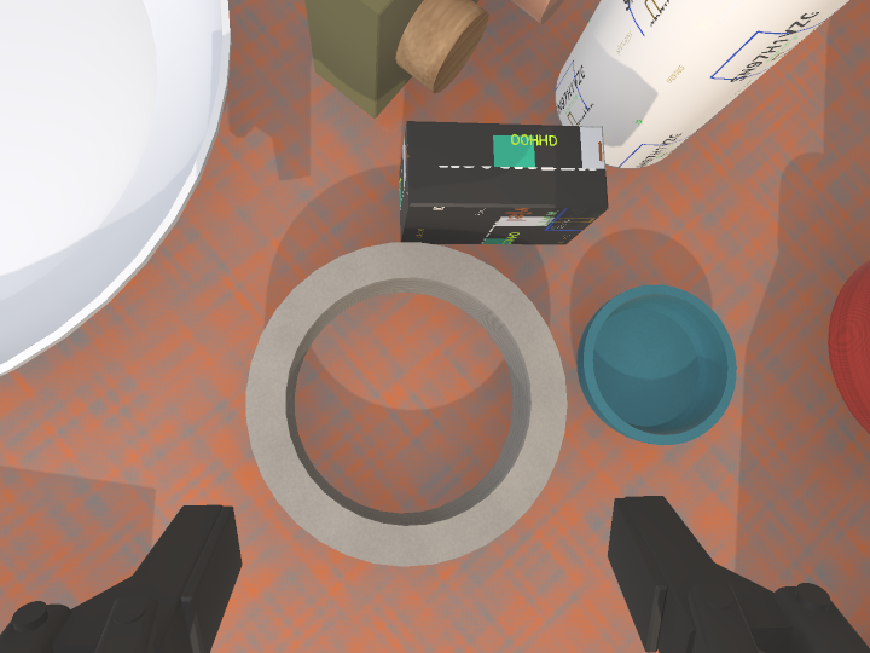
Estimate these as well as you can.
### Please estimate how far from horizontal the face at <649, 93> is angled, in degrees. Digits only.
90

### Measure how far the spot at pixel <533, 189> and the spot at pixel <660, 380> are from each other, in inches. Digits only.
3.4

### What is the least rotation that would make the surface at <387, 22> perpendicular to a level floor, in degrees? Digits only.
0

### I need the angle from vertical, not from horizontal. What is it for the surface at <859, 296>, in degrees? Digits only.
7

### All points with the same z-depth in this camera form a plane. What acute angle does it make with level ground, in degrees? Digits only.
11

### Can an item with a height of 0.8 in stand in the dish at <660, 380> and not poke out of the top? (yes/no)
No.

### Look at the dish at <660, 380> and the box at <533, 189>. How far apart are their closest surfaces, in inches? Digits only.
1.0

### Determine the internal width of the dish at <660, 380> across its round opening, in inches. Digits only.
1.9

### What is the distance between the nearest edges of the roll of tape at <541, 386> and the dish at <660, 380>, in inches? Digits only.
0.4

